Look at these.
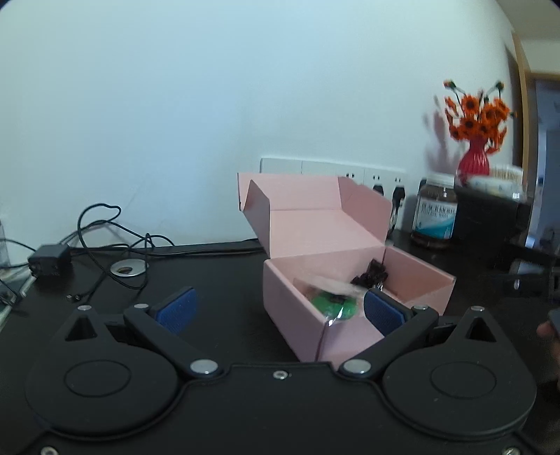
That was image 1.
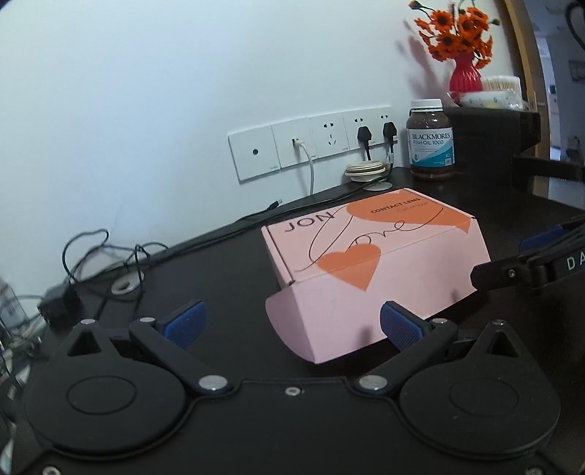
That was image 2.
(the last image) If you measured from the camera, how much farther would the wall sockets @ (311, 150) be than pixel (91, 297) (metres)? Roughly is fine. 0.21 m
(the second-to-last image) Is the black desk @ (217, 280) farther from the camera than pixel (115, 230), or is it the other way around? Pixel (115, 230)
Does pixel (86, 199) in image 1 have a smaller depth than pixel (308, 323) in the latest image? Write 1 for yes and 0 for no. 0
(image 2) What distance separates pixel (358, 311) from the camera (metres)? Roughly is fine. 0.17 m
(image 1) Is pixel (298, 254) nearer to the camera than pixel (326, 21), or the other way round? Pixel (298, 254)
